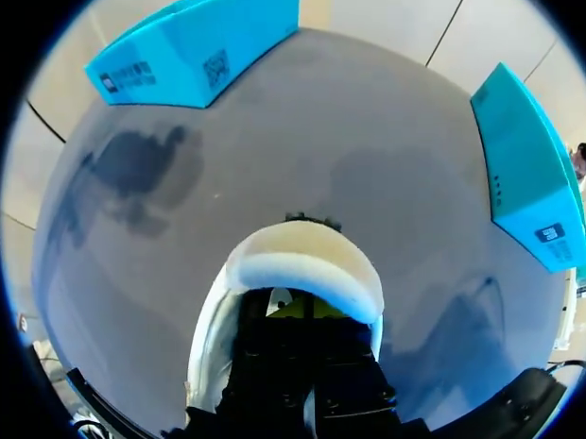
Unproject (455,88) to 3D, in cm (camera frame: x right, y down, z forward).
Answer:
(33.9, -29.1, 24.8)

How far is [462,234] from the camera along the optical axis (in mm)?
164

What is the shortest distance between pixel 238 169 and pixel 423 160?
0.205m

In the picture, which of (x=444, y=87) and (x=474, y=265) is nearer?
(x=474, y=265)

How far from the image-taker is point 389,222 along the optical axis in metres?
0.169

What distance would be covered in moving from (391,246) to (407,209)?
44 mm

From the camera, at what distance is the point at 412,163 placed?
0.187m

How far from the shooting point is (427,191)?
0.178 metres

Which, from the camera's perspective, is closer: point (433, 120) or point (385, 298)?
point (385, 298)

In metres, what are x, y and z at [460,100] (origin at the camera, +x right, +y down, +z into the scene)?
(0.326, -0.245, 0.234)

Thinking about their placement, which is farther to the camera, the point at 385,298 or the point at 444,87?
the point at 444,87

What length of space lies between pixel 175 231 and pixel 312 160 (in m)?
0.150

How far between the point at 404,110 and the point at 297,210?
205 mm

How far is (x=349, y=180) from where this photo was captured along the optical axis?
18.1 cm

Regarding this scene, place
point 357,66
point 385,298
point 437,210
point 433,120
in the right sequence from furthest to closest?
point 357,66 → point 433,120 → point 437,210 → point 385,298

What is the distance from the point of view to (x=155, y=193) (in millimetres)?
181

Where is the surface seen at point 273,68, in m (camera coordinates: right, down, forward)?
(-0.034, -0.225, 0.233)

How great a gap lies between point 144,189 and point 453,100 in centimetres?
50.9

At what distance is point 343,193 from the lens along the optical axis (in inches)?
6.97

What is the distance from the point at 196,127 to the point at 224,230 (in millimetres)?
138

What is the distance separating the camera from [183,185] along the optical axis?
18.2cm

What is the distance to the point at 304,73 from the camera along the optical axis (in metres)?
0.229

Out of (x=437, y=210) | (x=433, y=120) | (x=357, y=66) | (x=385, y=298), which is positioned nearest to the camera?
(x=385, y=298)
